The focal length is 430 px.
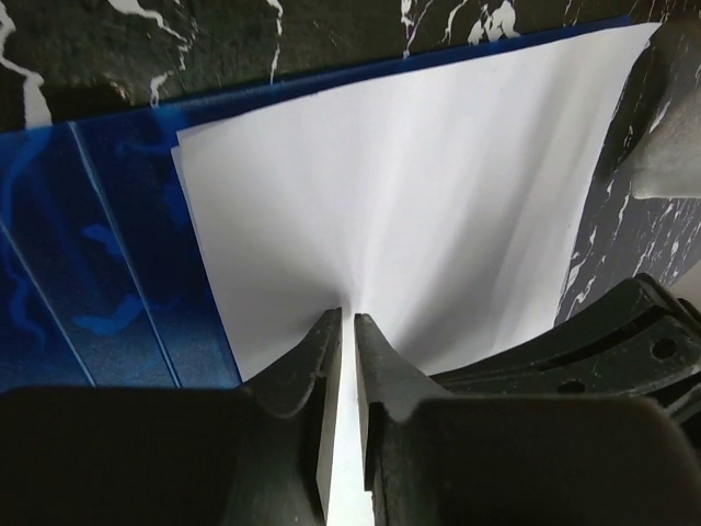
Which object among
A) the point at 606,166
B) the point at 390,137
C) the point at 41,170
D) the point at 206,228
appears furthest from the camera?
the point at 606,166

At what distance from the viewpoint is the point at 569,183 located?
0.23 metres

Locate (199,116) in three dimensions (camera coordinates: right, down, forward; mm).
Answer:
(-35, -35, 99)

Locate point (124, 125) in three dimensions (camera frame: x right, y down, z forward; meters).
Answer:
(-0.049, -0.030, 0.090)

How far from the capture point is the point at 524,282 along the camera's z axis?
0.24m

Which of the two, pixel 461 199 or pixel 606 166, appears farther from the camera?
pixel 606 166

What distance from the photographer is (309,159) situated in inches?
4.64

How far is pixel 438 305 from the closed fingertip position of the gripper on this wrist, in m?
0.06

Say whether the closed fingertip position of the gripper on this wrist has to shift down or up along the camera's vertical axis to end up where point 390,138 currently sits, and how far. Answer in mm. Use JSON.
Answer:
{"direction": "up", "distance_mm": 59}

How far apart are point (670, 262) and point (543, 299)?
0.30 metres

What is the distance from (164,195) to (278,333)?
6.0 cm

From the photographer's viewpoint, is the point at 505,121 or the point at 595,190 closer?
the point at 505,121

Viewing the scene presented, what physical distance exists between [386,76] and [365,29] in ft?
0.05

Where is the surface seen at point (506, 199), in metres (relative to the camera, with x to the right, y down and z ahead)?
(0.070, -0.030, 0.193)

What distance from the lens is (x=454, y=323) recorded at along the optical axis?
211 mm

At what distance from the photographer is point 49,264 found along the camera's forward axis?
0.09 meters

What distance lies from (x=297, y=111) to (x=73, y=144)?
5.2 cm

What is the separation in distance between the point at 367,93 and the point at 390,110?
0.01 metres

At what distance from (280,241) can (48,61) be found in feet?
0.22

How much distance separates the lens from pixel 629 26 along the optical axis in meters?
0.20

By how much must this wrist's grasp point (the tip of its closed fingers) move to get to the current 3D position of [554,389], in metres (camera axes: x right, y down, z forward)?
(0.077, 0.026, 0.008)

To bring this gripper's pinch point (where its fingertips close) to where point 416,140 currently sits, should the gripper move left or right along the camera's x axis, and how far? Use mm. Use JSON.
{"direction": "right", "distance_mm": 23}

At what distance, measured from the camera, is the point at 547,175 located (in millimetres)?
208

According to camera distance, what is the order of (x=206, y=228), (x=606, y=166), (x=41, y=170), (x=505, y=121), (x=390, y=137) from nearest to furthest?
(x=41, y=170)
(x=206, y=228)
(x=390, y=137)
(x=505, y=121)
(x=606, y=166)

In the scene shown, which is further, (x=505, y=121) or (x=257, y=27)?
(x=505, y=121)

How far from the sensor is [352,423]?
190mm

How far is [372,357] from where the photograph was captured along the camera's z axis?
102mm
